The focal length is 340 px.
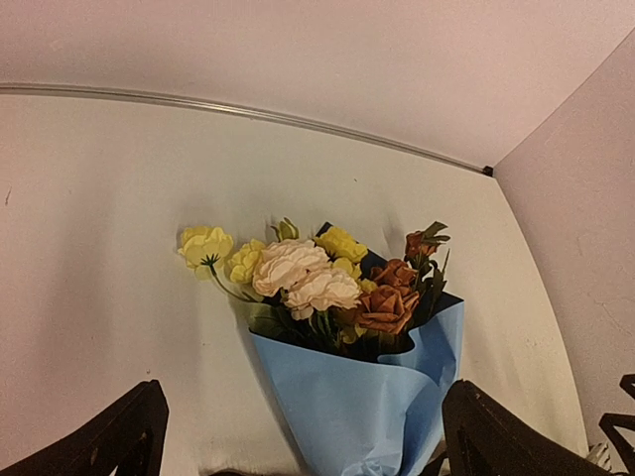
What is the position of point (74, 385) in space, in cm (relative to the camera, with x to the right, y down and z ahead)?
(-21.2, 13.9, 23.3)

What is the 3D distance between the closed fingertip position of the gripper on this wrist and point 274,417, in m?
0.243

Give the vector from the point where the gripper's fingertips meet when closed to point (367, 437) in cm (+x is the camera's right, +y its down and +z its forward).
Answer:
(4.7, 11.5, 14.3)

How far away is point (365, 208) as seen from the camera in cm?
50.3

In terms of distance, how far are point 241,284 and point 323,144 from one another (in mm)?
298

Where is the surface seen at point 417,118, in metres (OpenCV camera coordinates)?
(0.215, -0.226, 0.624)

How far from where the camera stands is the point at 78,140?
36.1 centimetres

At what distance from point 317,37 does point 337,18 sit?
42mm

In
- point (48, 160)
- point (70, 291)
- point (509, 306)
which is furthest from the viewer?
point (509, 306)

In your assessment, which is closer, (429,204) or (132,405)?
(132,405)

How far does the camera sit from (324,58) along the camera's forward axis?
477 mm

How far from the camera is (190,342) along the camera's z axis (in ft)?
0.996

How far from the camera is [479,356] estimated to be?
44.4 centimetres

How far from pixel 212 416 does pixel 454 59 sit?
628 mm

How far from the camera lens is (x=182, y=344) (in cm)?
29.9

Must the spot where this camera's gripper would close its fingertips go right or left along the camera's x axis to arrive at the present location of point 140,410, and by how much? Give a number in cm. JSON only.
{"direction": "left", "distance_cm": 4.7}

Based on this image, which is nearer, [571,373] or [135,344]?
[135,344]

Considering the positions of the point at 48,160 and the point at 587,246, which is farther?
the point at 587,246

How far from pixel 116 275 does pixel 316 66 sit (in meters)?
0.411

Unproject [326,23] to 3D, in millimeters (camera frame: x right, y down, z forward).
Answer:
(26, -300, 423)

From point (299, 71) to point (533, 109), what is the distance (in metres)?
0.553

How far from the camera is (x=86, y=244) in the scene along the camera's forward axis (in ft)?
1.001

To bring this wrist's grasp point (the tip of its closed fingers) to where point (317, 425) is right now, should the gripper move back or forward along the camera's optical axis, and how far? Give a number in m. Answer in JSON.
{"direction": "forward", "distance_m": 0.157}

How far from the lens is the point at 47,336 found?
0.793 ft

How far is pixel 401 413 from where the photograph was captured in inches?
9.92

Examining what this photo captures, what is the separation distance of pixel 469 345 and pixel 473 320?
4.7cm

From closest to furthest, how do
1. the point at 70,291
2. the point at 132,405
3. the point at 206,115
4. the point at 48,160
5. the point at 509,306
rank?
the point at 132,405 < the point at 70,291 < the point at 48,160 < the point at 206,115 < the point at 509,306
